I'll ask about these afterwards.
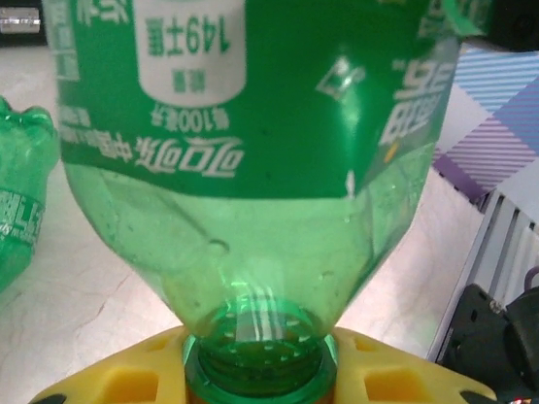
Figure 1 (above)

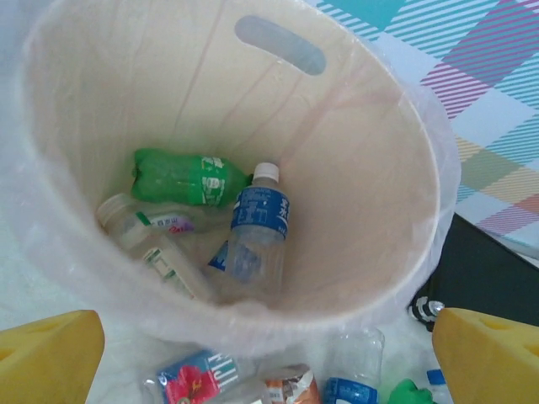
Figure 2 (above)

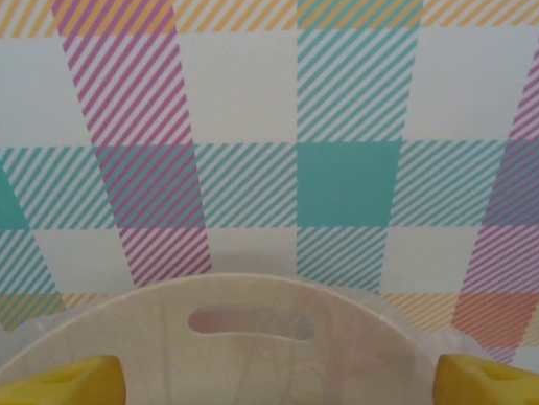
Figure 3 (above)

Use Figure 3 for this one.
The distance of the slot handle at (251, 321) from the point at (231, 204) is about 12.5 cm.
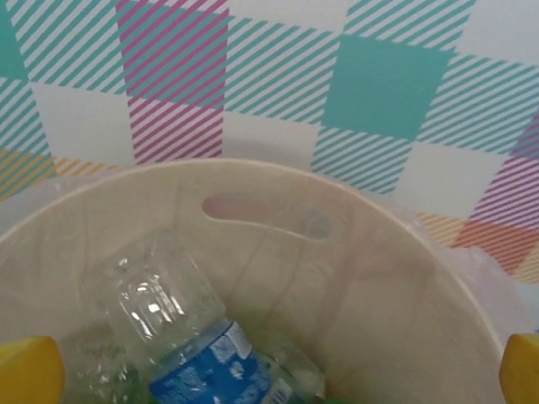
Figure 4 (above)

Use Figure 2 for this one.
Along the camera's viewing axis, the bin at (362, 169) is 30.7 cm out.
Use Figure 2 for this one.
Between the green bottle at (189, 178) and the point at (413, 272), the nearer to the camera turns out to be the point at (413, 272).
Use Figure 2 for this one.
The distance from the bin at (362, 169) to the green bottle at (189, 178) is 18.5 cm.
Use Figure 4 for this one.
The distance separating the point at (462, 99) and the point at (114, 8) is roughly 28.8 cm.
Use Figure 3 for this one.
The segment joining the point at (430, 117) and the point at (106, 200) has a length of 29.4 cm.
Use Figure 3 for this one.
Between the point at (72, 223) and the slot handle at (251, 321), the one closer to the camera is the slot handle at (251, 321).
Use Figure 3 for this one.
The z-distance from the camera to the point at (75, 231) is 40.3 cm.
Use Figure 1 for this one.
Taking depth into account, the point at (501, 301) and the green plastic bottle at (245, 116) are 50.9 cm apart.
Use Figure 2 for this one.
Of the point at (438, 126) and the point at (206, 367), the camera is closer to the point at (438, 126).
